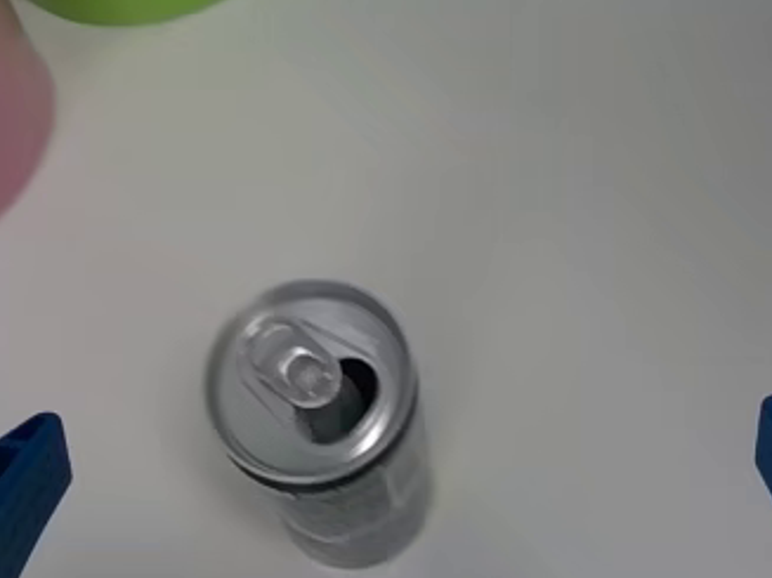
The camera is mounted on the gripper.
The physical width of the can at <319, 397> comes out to 0.046 m.
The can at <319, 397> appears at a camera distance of 0.224 m.
